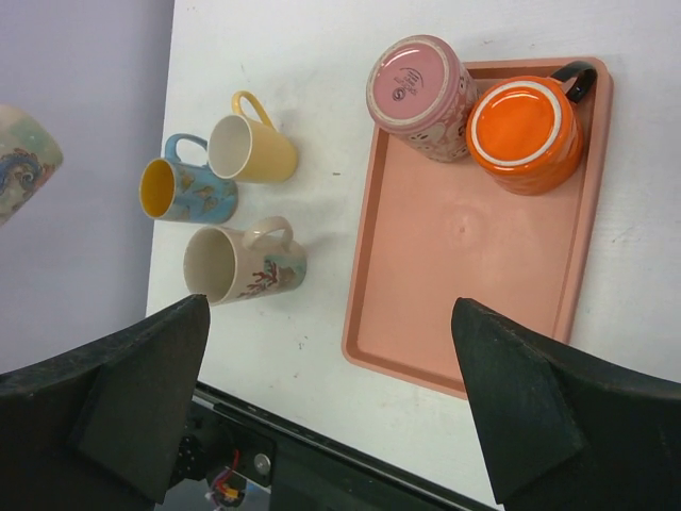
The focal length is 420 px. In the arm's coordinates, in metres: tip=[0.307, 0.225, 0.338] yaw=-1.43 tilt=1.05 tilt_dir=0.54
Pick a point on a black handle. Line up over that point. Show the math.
Black handle: pixel (582, 69)
Going straight down, the gripper lands at: (513, 289)
Offset right in the picture ~ 0.069 m
Offset up in the picture ~ 0.186 m
Picture right, in the arm's axes = (cos(yaw), sin(yaw)) = (cos(-1.43), sin(-1.43)) = (0.140, -0.990)
Picture up, in the arm's axes = (-sin(yaw), cos(yaw)) = (0.990, 0.140)
Move = offset right * picture right + offset up * picture up = 0.069 * (0.140, -0.990) + 0.186 * (0.990, 0.140) = (0.194, -0.042) m
Target = tip + move = (0.307, 0.225) + (0.194, -0.042) = (0.501, 0.183) m
Distance to move = sqrt(0.194**2 + (-0.042)**2) = 0.198 m
Lined up before moving (within 0.02 m)? 0.198 >= 0.02, so no
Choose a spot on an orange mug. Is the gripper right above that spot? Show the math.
Orange mug: pixel (524, 130)
Going straight down, the gripper lands at: (513, 289)
Offset right in the picture ~ 0.028 m
Offset up in the picture ~ 0.129 m
Picture right, in the arm's axes = (cos(yaw), sin(yaw)) = (cos(-1.43), sin(-1.43)) = (0.140, -0.990)
Picture up, in the arm's axes = (-sin(yaw), cos(yaw)) = (0.990, 0.140)
Move = offset right * picture right + offset up * picture up = 0.028 * (0.140, -0.990) + 0.129 * (0.990, 0.140) = (0.132, -0.010) m
Target = tip + move = (0.307, 0.225) + (0.132, -0.010) = (0.439, 0.215) m
Distance to move = sqrt(0.132**2 + (-0.010)**2) = 0.132 m
Lined up (within 0.02 m)? 0.132 >= 0.02, so no
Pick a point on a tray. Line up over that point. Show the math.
Tray: pixel (445, 236)
Going straight down, the gripper lands at: (513, 289)
Offset right in the picture ~ -0.069 m
Offset up in the picture ~ 0.056 m
Picture right, in the arm's axes = (cos(yaw), sin(yaw)) = (cos(-1.43), sin(-1.43)) = (0.140, -0.990)
Picture up, in the arm's axes = (-sin(yaw), cos(yaw)) = (0.990, 0.140)
Move = offset right * picture right + offset up * picture up = -0.069 * (0.140, -0.990) + 0.056 * (0.990, 0.140) = (0.046, 0.076) m
Target = tip + move = (0.307, 0.225) + (0.046, 0.076) = (0.353, 0.301) m
Distance to move = sqrt(0.046**2 + 0.076**2) = 0.089 m
Lined up before moving (within 0.02 m)? 0.089 >= 0.02, so no
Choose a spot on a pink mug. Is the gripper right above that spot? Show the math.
Pink mug: pixel (421, 93)
Going straight down, the gripper lands at: (513, 289)
Offset right in the picture ~ -0.045 m
Offset up in the picture ~ 0.165 m
Picture right, in the arm's axes = (cos(yaw), sin(yaw)) = (cos(-1.43), sin(-1.43)) = (0.140, -0.990)
Picture up, in the arm's axes = (-sin(yaw), cos(yaw)) = (0.990, 0.140)
Move = offset right * picture right + offset up * picture up = -0.045 * (0.140, -0.990) + 0.165 * (0.990, 0.140) = (0.157, 0.068) m
Target = tip + move = (0.307, 0.225) + (0.157, 0.068) = (0.464, 0.293) m
Distance to move = sqrt(0.157**2 + 0.068**2) = 0.171 m
Lined up (within 0.02 m)? 0.171 >= 0.02, so no
